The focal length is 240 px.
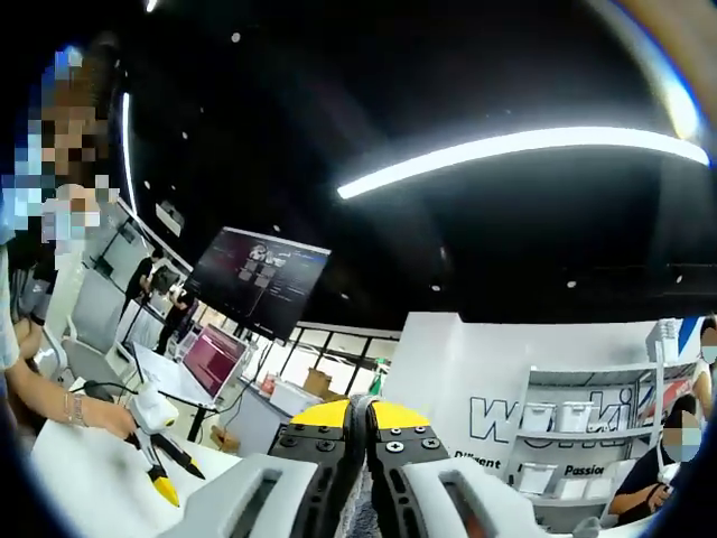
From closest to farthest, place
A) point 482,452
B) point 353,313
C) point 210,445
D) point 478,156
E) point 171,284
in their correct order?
1. point 478,156
2. point 210,445
3. point 482,452
4. point 171,284
5. point 353,313

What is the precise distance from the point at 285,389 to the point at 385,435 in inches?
94.56

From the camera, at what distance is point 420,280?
3.142 meters

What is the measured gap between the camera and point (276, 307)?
0.718 m

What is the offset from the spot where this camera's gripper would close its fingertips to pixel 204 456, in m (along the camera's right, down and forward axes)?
(-0.444, 0.418, 0.293)

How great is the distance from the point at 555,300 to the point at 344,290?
10.664ft

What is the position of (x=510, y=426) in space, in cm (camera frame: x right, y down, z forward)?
(171.1, 157.5, 191.7)

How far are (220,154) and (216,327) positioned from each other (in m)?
3.117

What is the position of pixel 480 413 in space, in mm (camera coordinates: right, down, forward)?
(1420, 1477, 2223)

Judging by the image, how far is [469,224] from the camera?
7.429 ft

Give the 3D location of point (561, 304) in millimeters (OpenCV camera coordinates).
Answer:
(2542, 209, 2139)

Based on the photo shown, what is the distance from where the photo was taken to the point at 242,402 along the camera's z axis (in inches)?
87.34

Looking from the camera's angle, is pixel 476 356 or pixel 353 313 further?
pixel 353 313

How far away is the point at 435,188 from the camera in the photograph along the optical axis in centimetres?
214.9

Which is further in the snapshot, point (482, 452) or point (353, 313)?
point (353, 313)

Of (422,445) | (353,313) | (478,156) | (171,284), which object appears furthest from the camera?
(353,313)

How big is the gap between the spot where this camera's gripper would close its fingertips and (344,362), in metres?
4.597

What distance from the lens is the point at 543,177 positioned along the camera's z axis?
4.866 ft

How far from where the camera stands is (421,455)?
6.0 cm

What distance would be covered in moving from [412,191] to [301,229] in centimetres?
173.4

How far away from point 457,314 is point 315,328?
337.2cm

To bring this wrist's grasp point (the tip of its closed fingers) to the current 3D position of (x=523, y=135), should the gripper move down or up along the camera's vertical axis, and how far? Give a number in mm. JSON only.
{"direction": "up", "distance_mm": 970}

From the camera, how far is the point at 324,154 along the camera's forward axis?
7.259 ft

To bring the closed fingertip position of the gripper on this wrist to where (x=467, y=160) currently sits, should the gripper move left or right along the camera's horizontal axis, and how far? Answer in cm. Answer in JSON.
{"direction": "right", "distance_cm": 72.5}

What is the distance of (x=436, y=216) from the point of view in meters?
2.385

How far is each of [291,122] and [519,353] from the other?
148.89 inches
